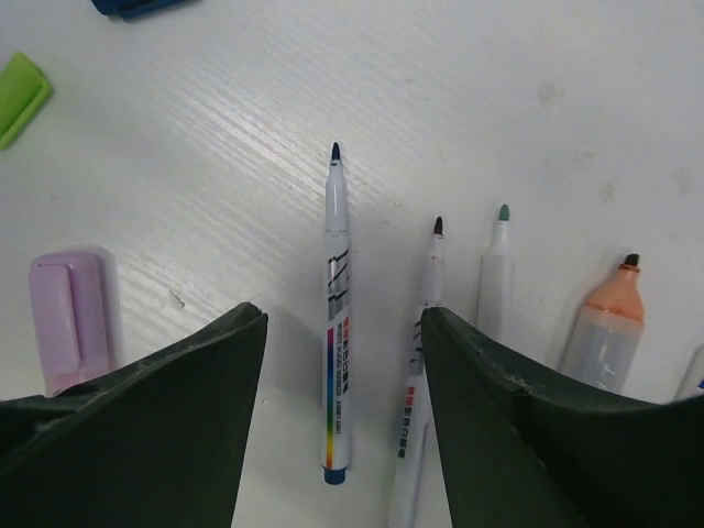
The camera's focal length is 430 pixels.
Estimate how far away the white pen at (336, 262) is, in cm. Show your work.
Real size ≈ 13.5 cm
Edge pixels: (336, 143), (336, 483)
Size in the image = 483 - 143 = 340 px
Distance from the camera = focal length × real size / size in the image = 430 × 13.5 / 340 = 17.1 cm
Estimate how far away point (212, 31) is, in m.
0.167
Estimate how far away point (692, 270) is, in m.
0.175
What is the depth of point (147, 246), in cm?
17.2
